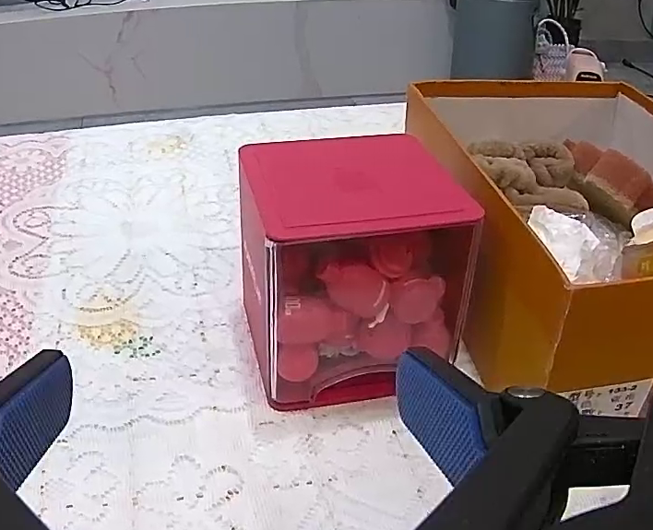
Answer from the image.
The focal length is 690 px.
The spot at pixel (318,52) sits 1.92 meters from the camera.
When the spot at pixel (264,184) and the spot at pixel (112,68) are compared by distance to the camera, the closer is the spot at pixel (264,184).
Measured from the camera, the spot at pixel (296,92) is 1.97 meters away.
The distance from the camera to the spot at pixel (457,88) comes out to 0.55 meters.
